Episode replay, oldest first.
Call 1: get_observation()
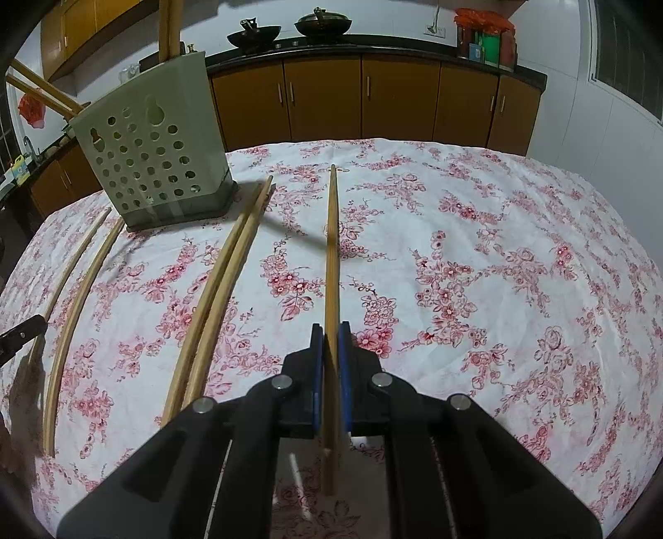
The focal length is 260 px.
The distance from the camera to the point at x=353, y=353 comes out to 0.097 meters.
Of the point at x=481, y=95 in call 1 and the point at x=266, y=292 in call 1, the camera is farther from the point at x=481, y=95 in call 1.
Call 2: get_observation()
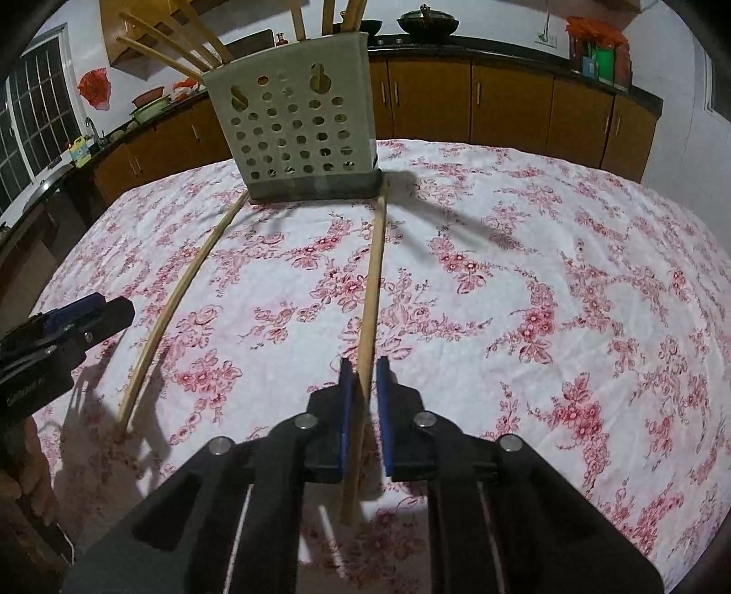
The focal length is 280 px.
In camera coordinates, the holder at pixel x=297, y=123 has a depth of 0.186 meters.
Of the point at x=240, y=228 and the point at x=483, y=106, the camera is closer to the point at x=240, y=228.
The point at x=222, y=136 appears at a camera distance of 1.294 meters.
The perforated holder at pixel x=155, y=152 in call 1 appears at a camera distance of 0.152 meters.
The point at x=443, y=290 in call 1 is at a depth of 0.147 meters.
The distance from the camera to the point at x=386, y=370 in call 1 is 0.118 meters.
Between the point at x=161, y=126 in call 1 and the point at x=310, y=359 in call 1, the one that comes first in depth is the point at x=310, y=359 in call 1.
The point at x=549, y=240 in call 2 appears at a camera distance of 0.181 meters.
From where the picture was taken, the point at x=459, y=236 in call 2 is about 0.191 meters away.
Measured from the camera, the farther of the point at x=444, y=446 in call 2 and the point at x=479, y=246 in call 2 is the point at x=479, y=246 in call 2.
